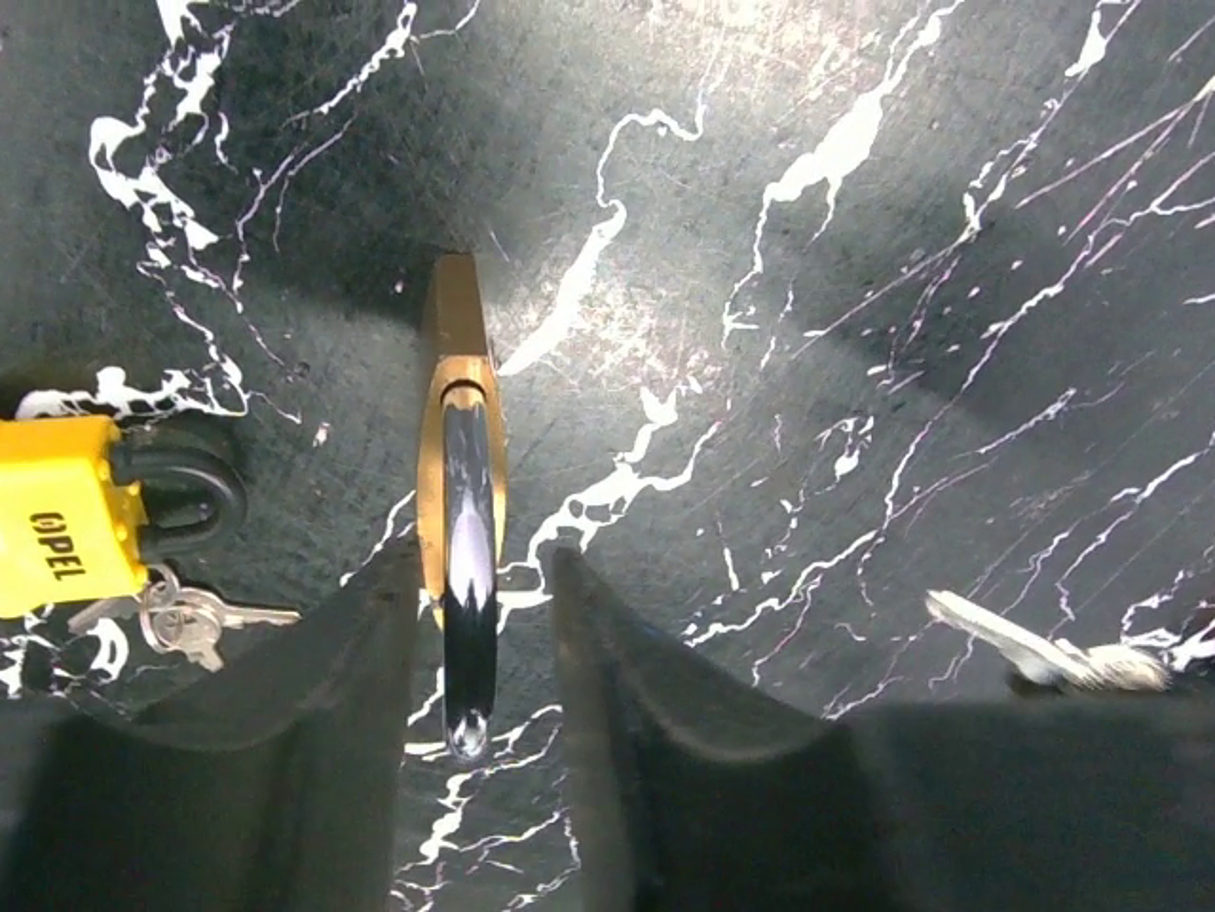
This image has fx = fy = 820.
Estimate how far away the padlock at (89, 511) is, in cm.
19.9
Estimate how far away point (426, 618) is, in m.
0.244
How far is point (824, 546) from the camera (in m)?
0.238
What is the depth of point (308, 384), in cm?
19.9
